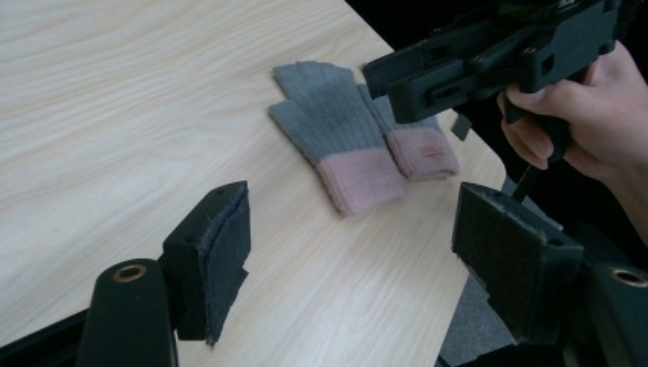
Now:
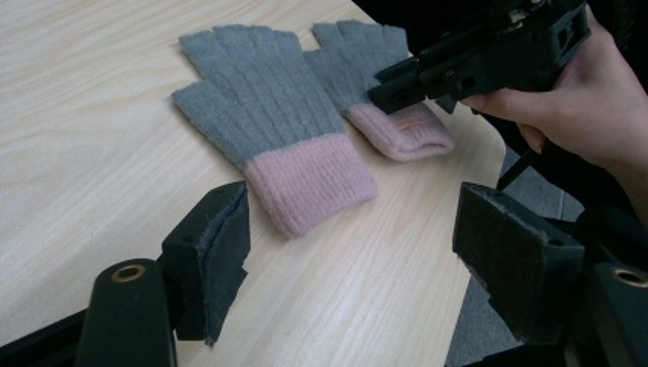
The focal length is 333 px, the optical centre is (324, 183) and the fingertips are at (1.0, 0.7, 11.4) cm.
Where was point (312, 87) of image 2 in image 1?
[363, 112]
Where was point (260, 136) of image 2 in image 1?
[328, 143]
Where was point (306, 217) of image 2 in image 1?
[360, 202]
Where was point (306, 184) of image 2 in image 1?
[360, 179]
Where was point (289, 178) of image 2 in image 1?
[349, 174]
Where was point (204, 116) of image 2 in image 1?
[290, 125]
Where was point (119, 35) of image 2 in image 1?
[233, 63]
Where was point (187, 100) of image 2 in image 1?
[279, 112]
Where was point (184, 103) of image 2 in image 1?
[277, 114]
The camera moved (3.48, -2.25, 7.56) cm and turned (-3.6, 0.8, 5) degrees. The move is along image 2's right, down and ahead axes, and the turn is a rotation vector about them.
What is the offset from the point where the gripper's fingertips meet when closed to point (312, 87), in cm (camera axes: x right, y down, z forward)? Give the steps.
Same point in image 1: (363, 112)
Lens distortion: small
With the camera's turn undone = (363, 112) rotated by (3.6, -0.8, -5) degrees = (352, 87)
Parallax in x = 352 - 312 = 40 px
Pixels from centre = 352 - 324 = 28 px
Depth = (focal length × move right - pixels from centre × move ahead) / parallax = (333 × 3.48 - 28 × 7.56) / 40 = (1158.84 - 211.68) / 40 = 947.16 / 40 = 23.7 cm
Right of the camera = (x - centre x) × depth / focal length = (312 - 324) × 23.7 / 333 = -0.9 cm
Down from the camera = (y - centre y) × depth / focal length = (87 - 183) × 23.7 / 333 = -6.8 cm
From the fingertips = (right, down, depth) - fingertips = (-0.9, -6.8, 23.7) - (1.0, 0.7, 11.4) = (-1.9, -7.5, 12.3) cm
Would closing now pinch that exact spot? no
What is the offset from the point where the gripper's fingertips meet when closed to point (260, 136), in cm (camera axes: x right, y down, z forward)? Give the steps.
Same point in image 1: (328, 143)
Lens distortion: small
With the camera's turn undone = (328, 143) rotated by (3.6, -0.8, -5) degrees = (319, 122)
Parallax in x = 319 - 260 = 59 px
Pixels from centre = 319 - 324 = -5 px
Depth = (focal length × move right - pixels from centre × move ahead) / parallax = (333 × 3.48 - (-5) × 7.56) / 59 = (1158.84 - (-37.8)) / 59 = 1196.64 / 59 = 20.3 cm
Right of the camera = (x - centre x) × depth / focal length = (260 - 324) × 20.3 / 333 = -3.9 cm
Down from the camera = (y - centre y) × depth / focal length = (136 - 183) × 20.3 / 333 = -2.9 cm
From the fingertips = (right, down, depth) - fingertips = (-3.9, -2.9, 20.3) - (1.0, 0.7, 11.4) = (-4.9, -3.6, 8.9) cm
Would closing now pinch that exact spot? no
